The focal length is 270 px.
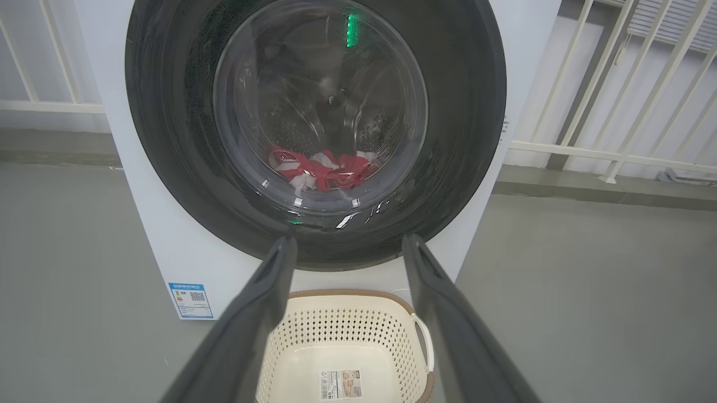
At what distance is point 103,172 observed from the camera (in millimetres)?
1199

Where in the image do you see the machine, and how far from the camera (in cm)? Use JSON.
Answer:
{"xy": [358, 279], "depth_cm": 57.3}

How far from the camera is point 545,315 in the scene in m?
0.76

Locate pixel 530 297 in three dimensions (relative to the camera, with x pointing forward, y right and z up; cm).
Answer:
(81.0, 51.5, -24.2)

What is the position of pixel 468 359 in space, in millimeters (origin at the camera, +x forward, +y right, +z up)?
(61, 25, -32)

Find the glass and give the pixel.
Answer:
(322, 167)

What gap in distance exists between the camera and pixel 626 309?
2.617ft

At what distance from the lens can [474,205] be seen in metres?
0.49

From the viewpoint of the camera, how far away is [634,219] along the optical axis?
51.68 inches

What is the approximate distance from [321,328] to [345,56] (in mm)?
527

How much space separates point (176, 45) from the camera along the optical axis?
0.31 m

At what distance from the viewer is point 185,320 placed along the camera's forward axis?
0.63 metres

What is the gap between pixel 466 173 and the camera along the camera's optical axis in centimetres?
40.9

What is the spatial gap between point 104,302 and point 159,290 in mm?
123

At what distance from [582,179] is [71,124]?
2.72 meters

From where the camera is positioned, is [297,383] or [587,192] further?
[587,192]

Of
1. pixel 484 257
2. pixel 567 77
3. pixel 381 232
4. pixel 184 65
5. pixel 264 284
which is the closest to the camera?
pixel 264 284

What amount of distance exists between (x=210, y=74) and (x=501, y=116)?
1.286 feet

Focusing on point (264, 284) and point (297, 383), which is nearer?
point (264, 284)
